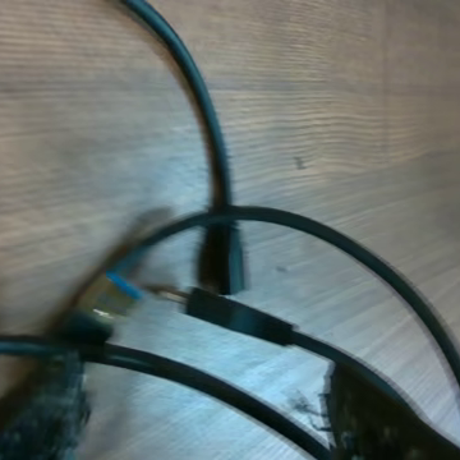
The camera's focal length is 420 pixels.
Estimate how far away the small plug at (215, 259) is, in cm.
18.1
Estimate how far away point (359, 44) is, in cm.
24.5
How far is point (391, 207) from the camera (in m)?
0.284
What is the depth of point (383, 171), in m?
0.274
